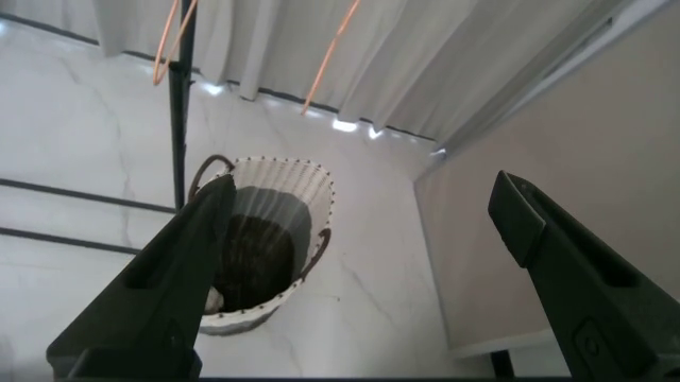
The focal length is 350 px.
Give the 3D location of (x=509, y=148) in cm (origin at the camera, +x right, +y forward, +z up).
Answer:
(66.0, 130.6, 16.3)

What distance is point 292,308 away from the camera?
118.2cm

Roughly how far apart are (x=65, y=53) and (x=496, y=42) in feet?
5.671

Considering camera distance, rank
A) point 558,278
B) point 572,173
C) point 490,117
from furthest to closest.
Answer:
point 490,117, point 572,173, point 558,278

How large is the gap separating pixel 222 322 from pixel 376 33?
119.1 centimetres

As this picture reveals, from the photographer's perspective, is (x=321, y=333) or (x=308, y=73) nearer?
(x=321, y=333)

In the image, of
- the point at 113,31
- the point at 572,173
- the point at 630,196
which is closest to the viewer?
the point at 630,196

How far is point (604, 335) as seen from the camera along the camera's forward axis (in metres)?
0.115

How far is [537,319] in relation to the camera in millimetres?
1072

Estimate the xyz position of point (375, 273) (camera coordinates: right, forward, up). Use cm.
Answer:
(15.7, 138.5, -33.3)

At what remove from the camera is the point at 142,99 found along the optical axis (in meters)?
1.349

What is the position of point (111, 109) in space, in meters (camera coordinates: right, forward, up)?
(-0.843, 1.275, 0.302)

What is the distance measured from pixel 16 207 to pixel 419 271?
4.639 ft

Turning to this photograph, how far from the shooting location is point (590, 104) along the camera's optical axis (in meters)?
1.085

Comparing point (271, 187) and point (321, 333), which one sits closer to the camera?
point (271, 187)

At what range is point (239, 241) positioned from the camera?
1.175 m

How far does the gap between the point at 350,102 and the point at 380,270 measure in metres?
0.797

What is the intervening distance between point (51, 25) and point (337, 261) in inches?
56.42

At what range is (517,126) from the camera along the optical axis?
1295mm

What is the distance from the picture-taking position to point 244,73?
144.2 cm

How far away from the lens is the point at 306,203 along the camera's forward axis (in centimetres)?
105.0

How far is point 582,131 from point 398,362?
1002mm

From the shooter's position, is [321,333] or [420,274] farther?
[420,274]
